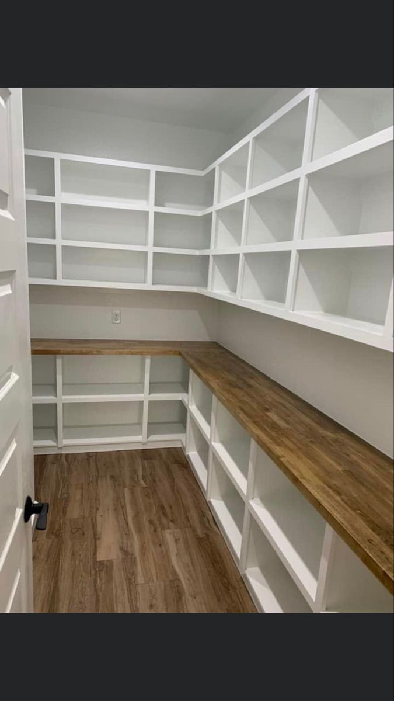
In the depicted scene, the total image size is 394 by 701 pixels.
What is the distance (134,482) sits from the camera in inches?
105

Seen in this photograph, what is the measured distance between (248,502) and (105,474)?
134 centimetres

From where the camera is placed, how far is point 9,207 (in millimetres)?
828

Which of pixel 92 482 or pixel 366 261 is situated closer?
pixel 366 261

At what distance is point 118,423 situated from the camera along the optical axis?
330 centimetres

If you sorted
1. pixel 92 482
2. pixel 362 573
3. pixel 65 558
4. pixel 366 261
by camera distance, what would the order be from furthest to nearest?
pixel 92 482 → pixel 65 558 → pixel 366 261 → pixel 362 573

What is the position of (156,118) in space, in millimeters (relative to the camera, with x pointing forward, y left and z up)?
(2822, 300, 1705)

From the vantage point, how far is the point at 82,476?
2.70m

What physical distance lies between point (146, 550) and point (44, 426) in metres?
1.53

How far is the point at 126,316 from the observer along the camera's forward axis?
318 centimetres

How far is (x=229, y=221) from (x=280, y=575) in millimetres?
2143

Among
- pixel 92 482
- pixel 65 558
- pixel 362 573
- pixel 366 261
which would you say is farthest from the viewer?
pixel 92 482

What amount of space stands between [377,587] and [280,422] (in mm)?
684

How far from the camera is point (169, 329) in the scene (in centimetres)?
329

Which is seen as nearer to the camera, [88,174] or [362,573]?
[362,573]

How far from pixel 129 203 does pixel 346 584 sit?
2.73m

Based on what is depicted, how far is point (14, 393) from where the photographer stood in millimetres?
856

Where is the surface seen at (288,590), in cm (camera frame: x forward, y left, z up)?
(168, -40, -105)

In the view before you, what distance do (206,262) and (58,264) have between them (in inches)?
46.5

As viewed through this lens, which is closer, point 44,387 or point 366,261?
point 366,261

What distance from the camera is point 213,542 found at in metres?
2.11

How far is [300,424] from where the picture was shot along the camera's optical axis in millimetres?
1663

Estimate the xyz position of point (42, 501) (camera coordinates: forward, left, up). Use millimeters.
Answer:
(2377, 957, -934)
